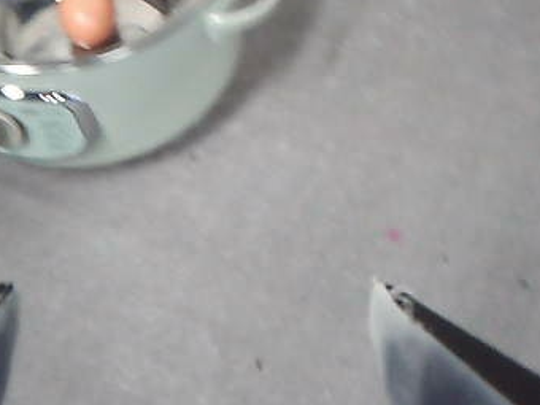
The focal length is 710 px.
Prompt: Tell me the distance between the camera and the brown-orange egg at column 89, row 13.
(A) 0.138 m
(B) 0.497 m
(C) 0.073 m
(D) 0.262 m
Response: (B)

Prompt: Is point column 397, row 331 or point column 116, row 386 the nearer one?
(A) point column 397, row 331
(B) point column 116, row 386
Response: (A)

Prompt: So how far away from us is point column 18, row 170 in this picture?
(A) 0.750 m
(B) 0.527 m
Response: (B)

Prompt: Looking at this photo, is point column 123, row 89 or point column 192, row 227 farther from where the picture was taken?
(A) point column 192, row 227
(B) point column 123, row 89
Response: (A)

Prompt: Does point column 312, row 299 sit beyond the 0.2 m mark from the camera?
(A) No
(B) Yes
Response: (B)

